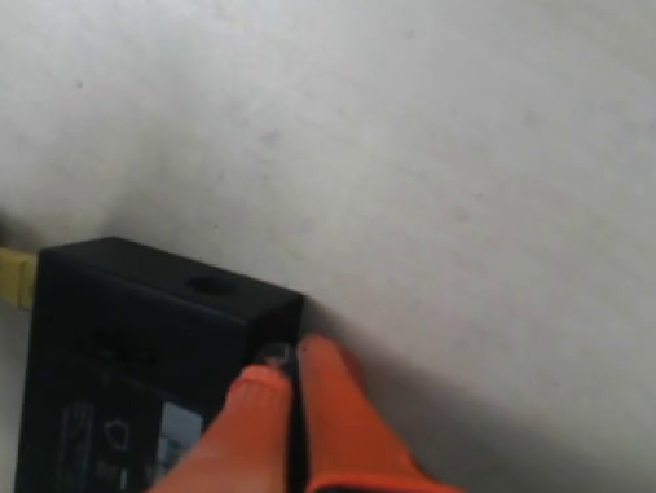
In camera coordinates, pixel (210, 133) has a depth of 5.4 inches.
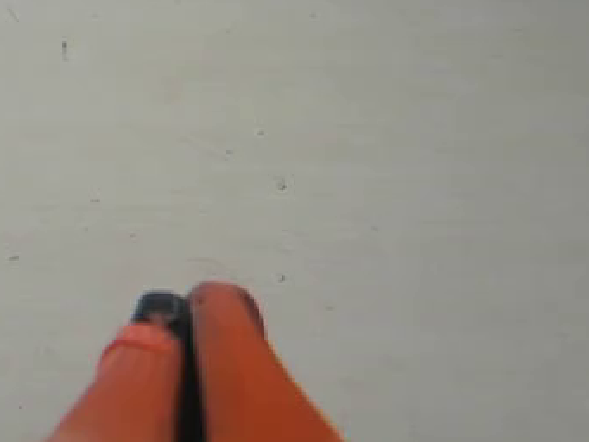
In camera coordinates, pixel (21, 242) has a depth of 15.0 inches.
